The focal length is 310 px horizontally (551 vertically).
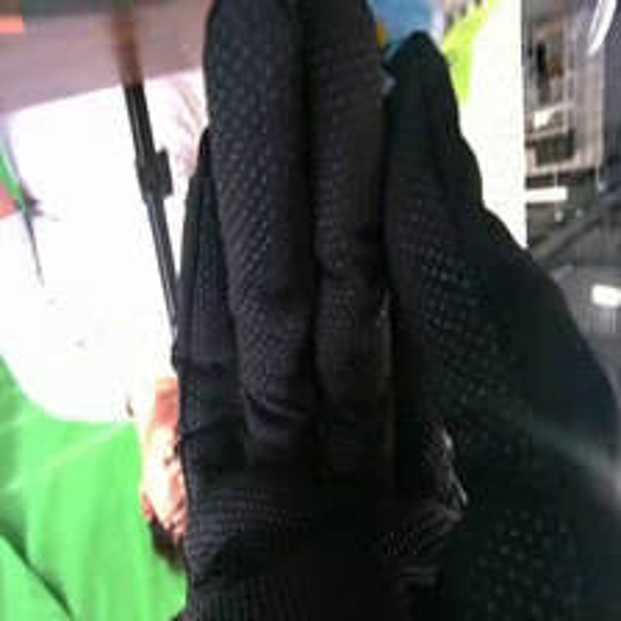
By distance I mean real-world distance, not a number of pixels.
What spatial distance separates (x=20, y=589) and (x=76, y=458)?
0.291 metres

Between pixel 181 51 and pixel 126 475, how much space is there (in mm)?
1219

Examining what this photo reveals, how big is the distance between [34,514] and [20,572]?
0.383 feet

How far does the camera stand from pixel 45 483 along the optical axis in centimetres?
111.3

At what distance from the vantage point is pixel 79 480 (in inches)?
45.64

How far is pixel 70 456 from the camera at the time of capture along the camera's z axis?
1.139m

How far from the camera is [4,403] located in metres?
1.033

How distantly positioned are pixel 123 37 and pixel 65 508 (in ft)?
4.239

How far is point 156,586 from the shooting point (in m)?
1.319

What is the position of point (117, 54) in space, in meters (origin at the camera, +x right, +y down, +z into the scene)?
(-0.177, -0.129, 0.280)

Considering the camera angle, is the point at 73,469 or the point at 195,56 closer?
the point at 195,56

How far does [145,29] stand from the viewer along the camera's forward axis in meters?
0.256

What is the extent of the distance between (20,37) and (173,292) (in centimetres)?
19.9

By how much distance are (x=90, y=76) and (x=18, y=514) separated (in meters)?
1.247

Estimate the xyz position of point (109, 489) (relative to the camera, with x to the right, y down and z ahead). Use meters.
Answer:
(-0.796, 0.398, 1.212)

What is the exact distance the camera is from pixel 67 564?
116.5 centimetres

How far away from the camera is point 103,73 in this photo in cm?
30.8

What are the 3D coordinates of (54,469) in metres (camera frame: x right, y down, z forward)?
(-0.937, 0.328, 1.120)

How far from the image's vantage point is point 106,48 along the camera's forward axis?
10.44 inches
